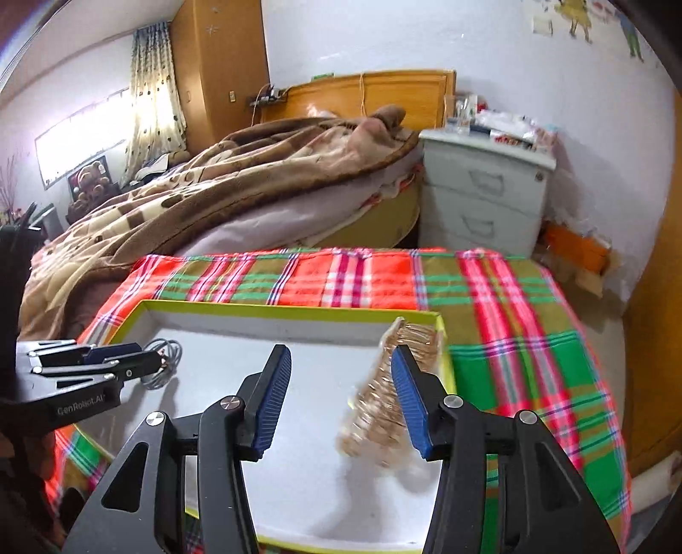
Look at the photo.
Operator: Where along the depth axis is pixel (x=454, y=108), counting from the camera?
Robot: ~58.4 cm
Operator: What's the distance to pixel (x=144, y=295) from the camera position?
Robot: ~26.0 cm
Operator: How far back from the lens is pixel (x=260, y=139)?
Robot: ~112.8 cm
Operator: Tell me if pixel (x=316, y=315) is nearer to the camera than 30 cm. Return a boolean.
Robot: True
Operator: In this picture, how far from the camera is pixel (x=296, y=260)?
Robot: ~28.9 cm
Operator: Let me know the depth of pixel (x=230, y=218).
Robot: ~46.5 cm
